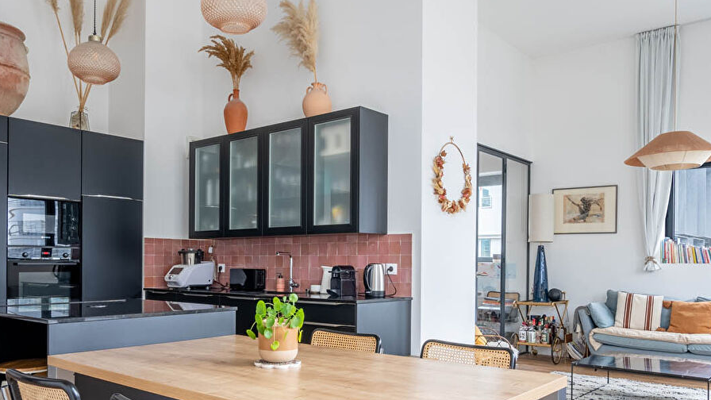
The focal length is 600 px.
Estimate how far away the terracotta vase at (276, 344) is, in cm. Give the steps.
Endpoints: (258, 344), (299, 344)
Real span ≈ 14.8 cm
Span in pixels = 299 - 258 = 41 px
Distance from the camera = focal length * real span / span in pixels = 600 * 14.8 / 41 = 216.6 cm
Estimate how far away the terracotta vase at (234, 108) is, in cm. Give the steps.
Endpoints: (235, 88), (241, 131)
Real span ≈ 38.4 cm
Span in pixels = sqrt((241 - 235)^2 + (131 - 88)^2) = 43 px
Distance from the camera = focal length * real span / span in pixels = 600 * 38.4 / 43 = 535.8 cm
